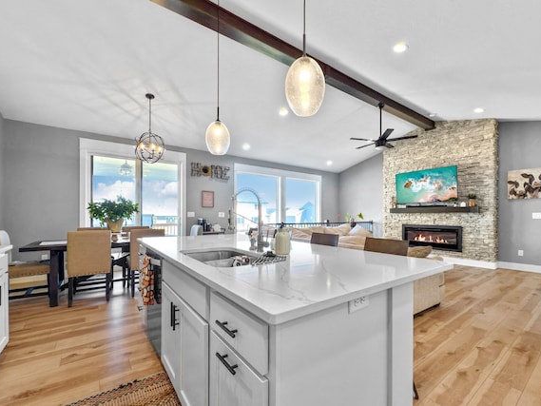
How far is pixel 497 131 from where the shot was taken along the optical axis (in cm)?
533

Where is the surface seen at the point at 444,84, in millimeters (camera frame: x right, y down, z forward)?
(2613, -1781, 3854)

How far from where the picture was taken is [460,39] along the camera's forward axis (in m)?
2.73

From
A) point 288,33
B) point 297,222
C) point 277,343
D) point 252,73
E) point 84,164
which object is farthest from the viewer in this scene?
point 297,222

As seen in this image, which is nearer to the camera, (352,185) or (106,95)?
(106,95)

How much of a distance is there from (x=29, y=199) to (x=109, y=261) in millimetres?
2419

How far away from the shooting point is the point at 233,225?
2.58 meters

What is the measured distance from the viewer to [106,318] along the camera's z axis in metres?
2.91

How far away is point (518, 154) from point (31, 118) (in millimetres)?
8967

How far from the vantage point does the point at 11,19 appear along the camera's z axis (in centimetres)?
274

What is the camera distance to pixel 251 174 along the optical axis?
740 cm

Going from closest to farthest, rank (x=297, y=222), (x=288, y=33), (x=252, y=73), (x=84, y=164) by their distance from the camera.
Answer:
1. (x=288, y=33)
2. (x=252, y=73)
3. (x=84, y=164)
4. (x=297, y=222)

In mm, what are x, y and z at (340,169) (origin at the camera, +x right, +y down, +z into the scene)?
(2443, -1149, 9020)

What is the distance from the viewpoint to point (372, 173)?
819 cm

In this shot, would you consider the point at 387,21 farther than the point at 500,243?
No

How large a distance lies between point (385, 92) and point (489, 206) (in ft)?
10.7

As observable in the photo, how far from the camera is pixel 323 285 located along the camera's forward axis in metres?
1.01

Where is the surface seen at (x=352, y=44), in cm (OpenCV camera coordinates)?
(98, -189, 310)

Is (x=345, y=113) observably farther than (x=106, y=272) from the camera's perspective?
Yes

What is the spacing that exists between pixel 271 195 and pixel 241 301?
7079 mm

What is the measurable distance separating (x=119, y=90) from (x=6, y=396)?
12.0ft

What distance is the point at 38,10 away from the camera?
2.64m

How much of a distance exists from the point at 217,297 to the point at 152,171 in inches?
212
